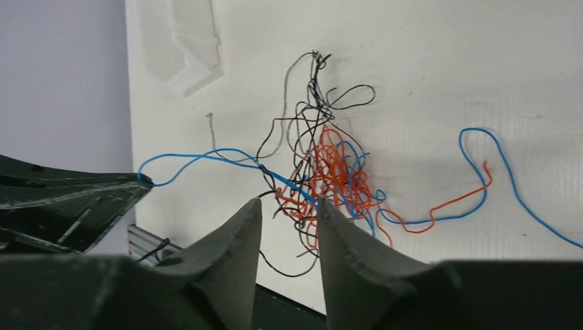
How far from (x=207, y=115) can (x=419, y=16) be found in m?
0.356

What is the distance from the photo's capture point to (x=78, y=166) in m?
0.703

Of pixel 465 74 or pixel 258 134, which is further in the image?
pixel 258 134

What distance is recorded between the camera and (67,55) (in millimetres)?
676

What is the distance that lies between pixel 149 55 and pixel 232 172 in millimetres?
242

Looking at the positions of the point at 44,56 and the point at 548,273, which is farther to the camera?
the point at 44,56

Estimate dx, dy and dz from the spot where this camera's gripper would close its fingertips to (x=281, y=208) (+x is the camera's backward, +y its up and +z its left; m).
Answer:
(-0.255, -0.042, 0.009)

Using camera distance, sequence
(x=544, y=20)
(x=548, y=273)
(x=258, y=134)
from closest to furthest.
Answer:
(x=548, y=273), (x=544, y=20), (x=258, y=134)

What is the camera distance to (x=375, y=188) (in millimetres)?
313

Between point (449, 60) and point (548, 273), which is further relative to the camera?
point (449, 60)

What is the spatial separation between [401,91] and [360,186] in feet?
0.348

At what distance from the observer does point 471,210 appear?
255 millimetres

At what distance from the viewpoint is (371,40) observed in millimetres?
303

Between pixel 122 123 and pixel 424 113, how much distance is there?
0.745 meters

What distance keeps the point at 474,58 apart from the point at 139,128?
67.6cm

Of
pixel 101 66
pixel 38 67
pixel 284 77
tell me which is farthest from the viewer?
pixel 101 66

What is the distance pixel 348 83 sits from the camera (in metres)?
0.324

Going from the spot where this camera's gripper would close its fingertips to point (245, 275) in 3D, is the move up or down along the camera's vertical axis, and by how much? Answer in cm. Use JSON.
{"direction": "down", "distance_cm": 2.0}

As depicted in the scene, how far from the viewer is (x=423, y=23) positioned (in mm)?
269

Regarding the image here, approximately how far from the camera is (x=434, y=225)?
276 millimetres

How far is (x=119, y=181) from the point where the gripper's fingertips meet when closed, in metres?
0.160

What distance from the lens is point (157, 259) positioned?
2.092 feet

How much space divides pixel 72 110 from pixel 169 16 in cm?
43.8

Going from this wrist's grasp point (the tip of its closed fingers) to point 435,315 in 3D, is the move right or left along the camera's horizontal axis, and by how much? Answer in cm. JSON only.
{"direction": "right", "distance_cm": 2.0}

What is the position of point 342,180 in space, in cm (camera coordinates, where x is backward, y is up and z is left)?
(-33.7, -1.8, -6.0)

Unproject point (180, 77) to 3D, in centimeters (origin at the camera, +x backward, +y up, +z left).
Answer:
(-47.9, 14.0, 17.4)

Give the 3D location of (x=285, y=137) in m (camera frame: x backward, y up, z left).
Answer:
(-0.390, 0.036, 0.004)
